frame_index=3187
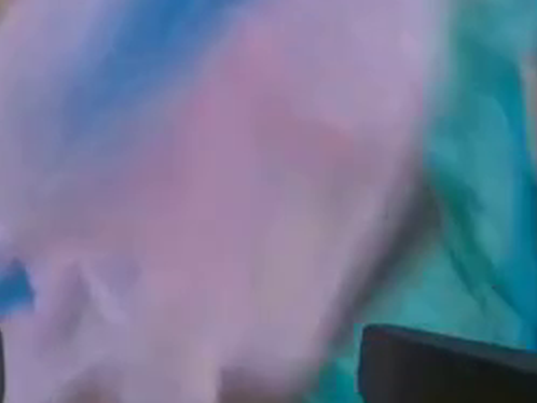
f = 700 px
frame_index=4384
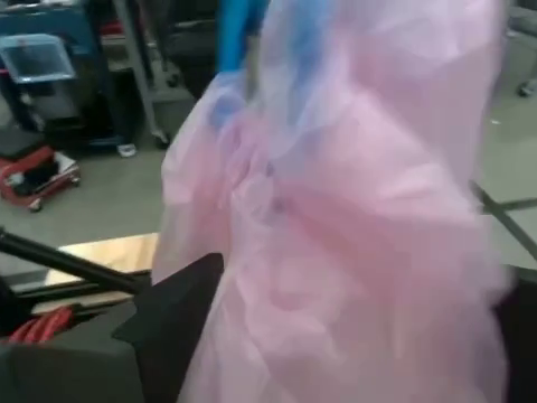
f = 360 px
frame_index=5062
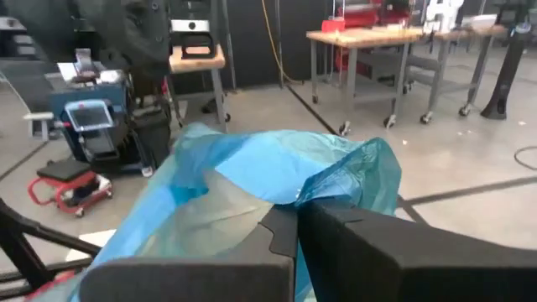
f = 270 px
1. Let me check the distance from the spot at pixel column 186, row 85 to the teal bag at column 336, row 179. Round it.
approximately 4.39 metres
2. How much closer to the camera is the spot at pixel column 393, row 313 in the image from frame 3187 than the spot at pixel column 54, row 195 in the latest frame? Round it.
1.58 metres
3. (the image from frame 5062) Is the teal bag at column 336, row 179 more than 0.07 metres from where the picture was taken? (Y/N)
Y
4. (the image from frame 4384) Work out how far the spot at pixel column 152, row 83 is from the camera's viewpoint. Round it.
approximately 2.39 metres
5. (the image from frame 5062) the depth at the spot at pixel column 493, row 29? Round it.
approximately 3.00 metres
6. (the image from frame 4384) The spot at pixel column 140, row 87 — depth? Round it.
approximately 2.20 metres
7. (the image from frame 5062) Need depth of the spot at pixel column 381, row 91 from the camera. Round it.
approximately 3.37 metres
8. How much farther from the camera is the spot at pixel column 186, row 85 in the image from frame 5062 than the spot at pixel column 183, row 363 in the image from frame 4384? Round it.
4.08 metres
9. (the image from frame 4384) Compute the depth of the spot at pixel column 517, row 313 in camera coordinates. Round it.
approximately 0.06 metres
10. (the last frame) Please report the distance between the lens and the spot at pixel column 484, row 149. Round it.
approximately 2.64 metres
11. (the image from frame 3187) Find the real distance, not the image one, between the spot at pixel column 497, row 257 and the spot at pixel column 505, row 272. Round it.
approximately 0.01 metres
